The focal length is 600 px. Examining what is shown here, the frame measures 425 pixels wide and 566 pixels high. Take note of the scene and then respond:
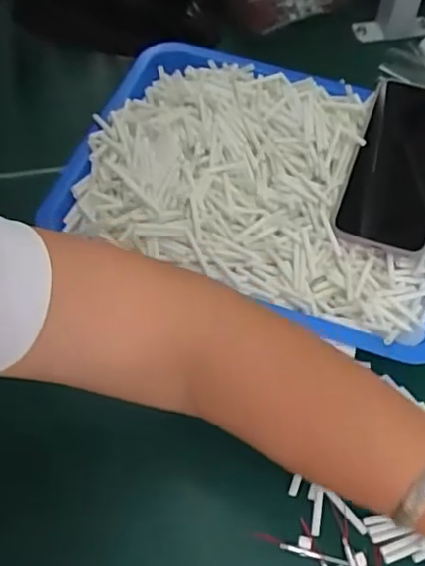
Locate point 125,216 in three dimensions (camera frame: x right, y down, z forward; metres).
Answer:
(-0.066, -0.051, 0.462)

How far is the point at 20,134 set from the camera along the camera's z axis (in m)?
0.62

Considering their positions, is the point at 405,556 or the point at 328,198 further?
the point at 328,198

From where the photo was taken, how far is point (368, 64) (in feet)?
1.93

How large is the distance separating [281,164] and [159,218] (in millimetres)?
114

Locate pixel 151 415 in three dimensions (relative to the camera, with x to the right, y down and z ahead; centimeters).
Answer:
(-4.1, 8.9, 40.5)

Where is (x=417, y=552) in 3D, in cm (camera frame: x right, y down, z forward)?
(13.0, 17.1, 36.7)

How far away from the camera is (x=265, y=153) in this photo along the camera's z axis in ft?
1.63

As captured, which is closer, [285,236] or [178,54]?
[285,236]

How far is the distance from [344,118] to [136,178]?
0.18 m

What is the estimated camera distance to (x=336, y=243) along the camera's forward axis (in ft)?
1.48

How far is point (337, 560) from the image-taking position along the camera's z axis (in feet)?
1.20

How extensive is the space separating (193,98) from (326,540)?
35.5 cm

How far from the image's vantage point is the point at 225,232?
46.4 cm

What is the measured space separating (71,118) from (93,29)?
9.6cm

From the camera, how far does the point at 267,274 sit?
17.98 inches

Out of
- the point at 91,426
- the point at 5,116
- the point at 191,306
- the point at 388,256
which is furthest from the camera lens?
the point at 5,116

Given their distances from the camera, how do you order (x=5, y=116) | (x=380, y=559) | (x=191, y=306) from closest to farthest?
(x=191, y=306) → (x=380, y=559) → (x=5, y=116)

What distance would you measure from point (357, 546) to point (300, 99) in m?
0.35

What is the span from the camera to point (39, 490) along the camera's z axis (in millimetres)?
397

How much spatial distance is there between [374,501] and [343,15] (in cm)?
52.5

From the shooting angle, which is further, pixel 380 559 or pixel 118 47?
pixel 118 47

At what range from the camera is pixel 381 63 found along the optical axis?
22.70 inches
